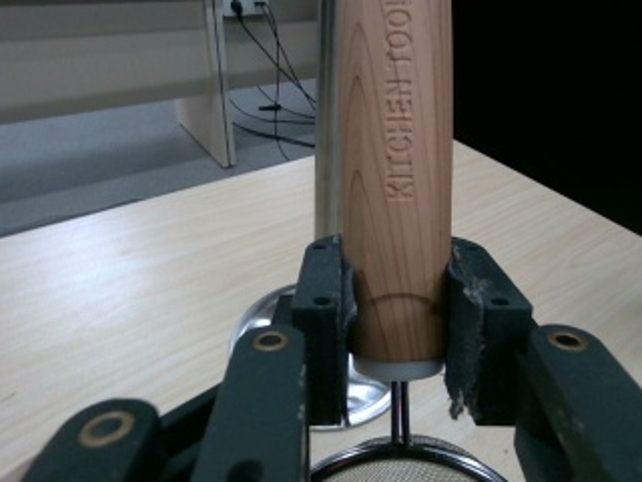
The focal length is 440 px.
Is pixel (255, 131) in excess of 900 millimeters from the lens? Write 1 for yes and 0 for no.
1
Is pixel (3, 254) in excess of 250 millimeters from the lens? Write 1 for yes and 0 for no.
1
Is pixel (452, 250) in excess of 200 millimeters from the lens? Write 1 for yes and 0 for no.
0
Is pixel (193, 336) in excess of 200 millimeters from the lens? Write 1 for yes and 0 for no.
1
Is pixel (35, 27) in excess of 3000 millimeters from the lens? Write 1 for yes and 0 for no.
0
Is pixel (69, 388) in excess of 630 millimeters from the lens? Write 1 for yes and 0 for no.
0
